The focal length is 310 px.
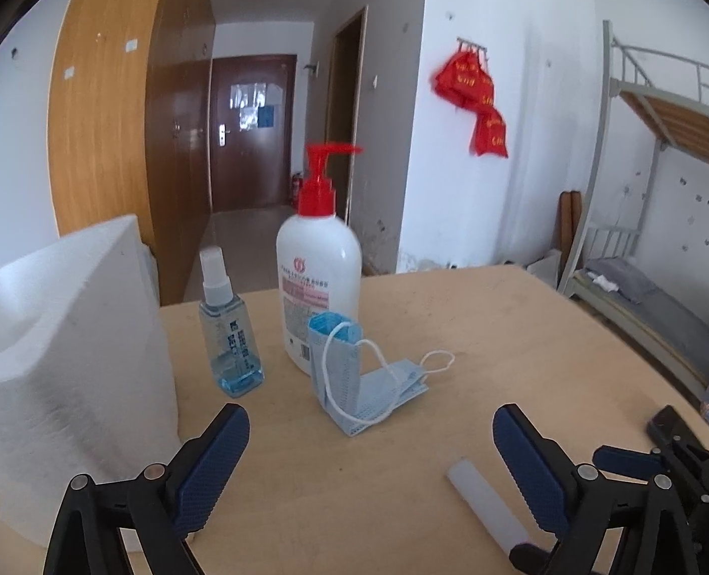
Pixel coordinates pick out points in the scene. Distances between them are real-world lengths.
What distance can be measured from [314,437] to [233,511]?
8.8 cm

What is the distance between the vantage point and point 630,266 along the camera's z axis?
1322 mm

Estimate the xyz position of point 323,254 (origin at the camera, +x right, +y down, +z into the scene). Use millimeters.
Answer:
(-21, -23, 213)

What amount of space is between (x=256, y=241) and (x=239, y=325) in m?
2.615

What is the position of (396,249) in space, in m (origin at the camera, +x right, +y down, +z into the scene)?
(0.232, -0.210, 1.690)

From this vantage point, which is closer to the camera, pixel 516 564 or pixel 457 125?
pixel 516 564

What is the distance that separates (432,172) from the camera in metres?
1.507

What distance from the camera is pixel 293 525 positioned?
15.1cm

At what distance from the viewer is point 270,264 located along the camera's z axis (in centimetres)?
227.3

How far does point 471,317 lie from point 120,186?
1.538 m

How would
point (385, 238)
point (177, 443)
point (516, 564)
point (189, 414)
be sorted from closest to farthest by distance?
point (516, 564), point (177, 443), point (189, 414), point (385, 238)

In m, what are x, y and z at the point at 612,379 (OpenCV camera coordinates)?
(0.322, 0.106, 0.272)

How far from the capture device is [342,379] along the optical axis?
199 millimetres

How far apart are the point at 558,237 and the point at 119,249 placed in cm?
269.7

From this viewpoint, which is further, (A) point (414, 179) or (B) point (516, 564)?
(A) point (414, 179)

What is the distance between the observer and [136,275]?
0.579 feet

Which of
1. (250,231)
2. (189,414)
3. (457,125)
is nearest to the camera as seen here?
(189,414)

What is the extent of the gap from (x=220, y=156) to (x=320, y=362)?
12.688 ft

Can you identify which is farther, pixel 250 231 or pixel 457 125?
pixel 250 231

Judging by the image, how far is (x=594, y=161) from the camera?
1.018 meters

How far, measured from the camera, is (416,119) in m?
1.338

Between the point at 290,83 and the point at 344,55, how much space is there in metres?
1.265

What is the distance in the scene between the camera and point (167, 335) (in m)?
0.317
